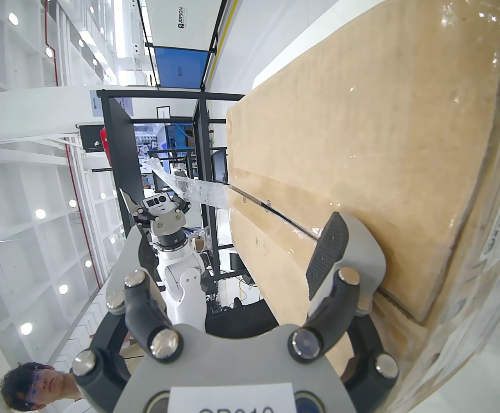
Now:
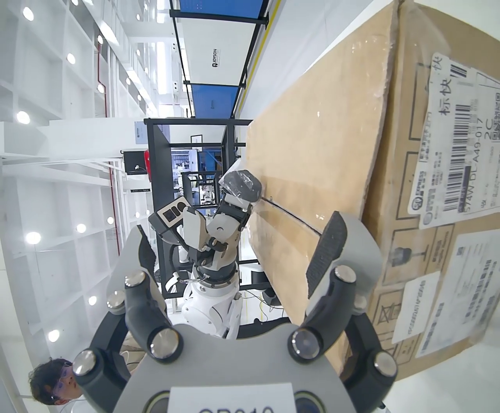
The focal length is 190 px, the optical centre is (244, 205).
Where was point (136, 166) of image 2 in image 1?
[96, 142]
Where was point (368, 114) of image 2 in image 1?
moved
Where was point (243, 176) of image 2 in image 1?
moved
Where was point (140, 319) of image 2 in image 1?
on the gripper
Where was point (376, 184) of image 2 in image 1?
moved
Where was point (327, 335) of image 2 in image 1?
on the gripper
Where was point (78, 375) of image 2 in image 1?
on the gripper
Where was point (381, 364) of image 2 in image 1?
on the gripper
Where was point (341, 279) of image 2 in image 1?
on the gripper
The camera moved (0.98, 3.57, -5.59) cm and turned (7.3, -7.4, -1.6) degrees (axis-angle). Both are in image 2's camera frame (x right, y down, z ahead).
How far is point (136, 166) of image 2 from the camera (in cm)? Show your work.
In image 1: (96, 142)
Lens distortion: small
Without the rotation = (96, 142) rotated by (-7.3, 7.4, 1.6) degrees = (137, 169)
Parallax in y = 169 - 166 = 3 px, too small to triangulate
Depth by eye ~ 396.2 cm
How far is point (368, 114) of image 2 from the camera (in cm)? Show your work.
In image 1: it moved, so can't triangulate
Depth by eye ~ 8.2 cm
